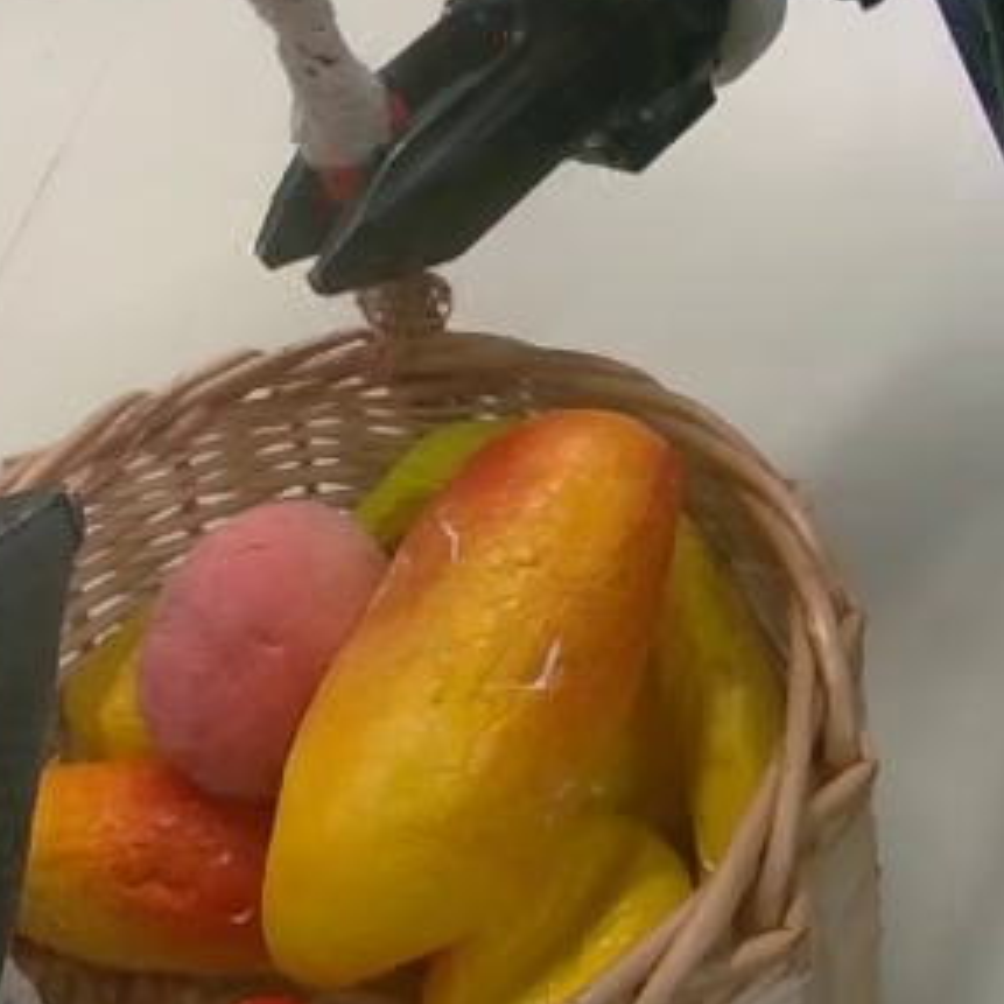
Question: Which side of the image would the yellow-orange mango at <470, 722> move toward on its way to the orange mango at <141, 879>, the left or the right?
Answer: left

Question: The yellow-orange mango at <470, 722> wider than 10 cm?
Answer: No.

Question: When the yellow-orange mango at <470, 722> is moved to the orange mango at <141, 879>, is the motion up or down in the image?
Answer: down

